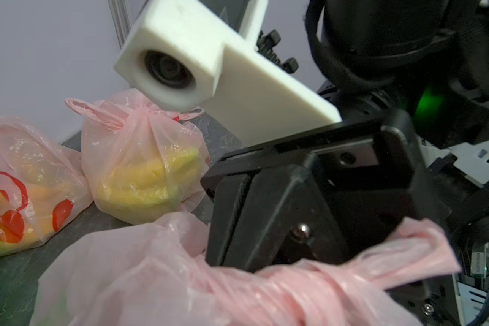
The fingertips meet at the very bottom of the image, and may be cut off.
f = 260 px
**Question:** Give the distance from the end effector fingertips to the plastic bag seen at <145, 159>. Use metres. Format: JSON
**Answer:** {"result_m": 0.332}

